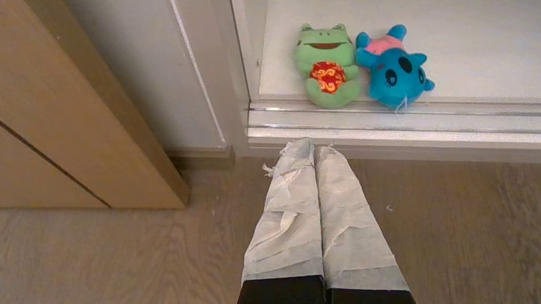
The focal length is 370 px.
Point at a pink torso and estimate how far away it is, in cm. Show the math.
Location: (385, 42)
Edges: (364, 48), (400, 41)
Span in the image = √((400 − 364)² + (48 − 41)²) = 37 px
True span ≈ 7.4 cm
Distance from the camera = focal length × true span ÷ span in the image = 370 × 7.4 ÷ 37 = 74.0 cm
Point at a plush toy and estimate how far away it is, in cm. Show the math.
Location: (324, 48)
Edges: (320, 29), (335, 108)
Span in the image = √((335 − 320)² + (108 − 29)²) = 80 px
True span ≈ 16.0 cm
Distance from the camera = focal length × true span ÷ span in the image = 370 × 16.0 ÷ 80 = 74.0 cm
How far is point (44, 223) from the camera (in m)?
0.731
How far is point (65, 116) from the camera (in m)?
0.434
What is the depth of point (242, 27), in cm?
60.6
